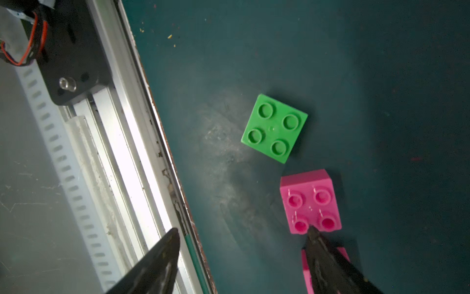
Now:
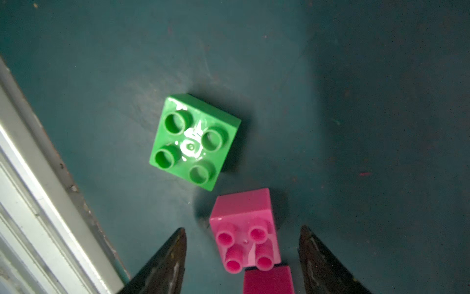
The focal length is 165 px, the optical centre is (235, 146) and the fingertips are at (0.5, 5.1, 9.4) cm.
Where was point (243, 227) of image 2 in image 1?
[308, 195]
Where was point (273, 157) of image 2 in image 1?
[330, 144]
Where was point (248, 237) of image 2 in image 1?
[313, 200]
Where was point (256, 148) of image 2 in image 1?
[316, 138]
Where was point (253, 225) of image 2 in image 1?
[318, 189]
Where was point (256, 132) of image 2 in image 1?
[316, 125]
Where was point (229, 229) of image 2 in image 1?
[297, 193]
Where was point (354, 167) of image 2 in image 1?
[405, 152]
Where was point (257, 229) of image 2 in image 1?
[321, 192]
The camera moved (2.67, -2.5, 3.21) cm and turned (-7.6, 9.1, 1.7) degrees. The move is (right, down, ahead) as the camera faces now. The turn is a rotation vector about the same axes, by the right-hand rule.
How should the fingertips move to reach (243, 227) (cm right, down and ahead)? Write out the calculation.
Match in image 1: (308, 195)
Lens distortion: small
With the camera's turn undone = (308, 195) rotated by (7.6, -9.1, -1.7) degrees = (278, 168)
Parallax in y = 168 − 227 = -59 px
Pixels from centre = 168 − 146 = 22 px
Depth = (focal length × move down − pixels from centre × move ahead) / parallax = (165 × (-2.5) − 22 × 3.21) / (-59) = (-412.5 − 70.62) / (-59) = -483.12 / (-59) = 8.2 cm
Right of the camera ≈ 0.4 cm
Down from the camera ≈ 3.8 cm
Offset = (right, down, depth) − fingertips = (0.4, 3.8, 8.2) − (0.5, 5.1, 9.4) = (-0.1, -1.3, -1.2) cm
If I closed now, would that point be between the fingertips? maybe
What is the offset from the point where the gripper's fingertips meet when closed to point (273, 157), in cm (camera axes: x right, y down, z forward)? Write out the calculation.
Match in image 1: (330, 144)
Lens distortion: small
With the camera's turn undone = (330, 144) rotated by (7.6, -9.1, -1.7) degrees = (298, 121)
Parallax in y = 121 − 157 = -36 px
Pixels from centre = 121 − 146 = -25 px
Depth = (focal length × move down − pixels from centre × move ahead) / parallax = (165 × (-2.5) − (-25) × 3.21) / (-36) = (-412.5 − (-80.25)) / (-36) = -332.25 / (-36) = 9.2 cm
Right of the camera = (x − centre x) × depth / focal length = (273 − 235) × 9.2 / 165 = 2.1 cm
Down from the camera = (y − centre y) × depth / focal length = (157 − 146) × 9.2 / 165 = 0.6 cm
Offset = (right, down, depth) − fingertips = (2.1, 0.6, 9.2) − (0.5, 5.1, 9.4) = (1.6, -4.5, -0.2) cm
If I closed now, would that point be between the fingertips? no
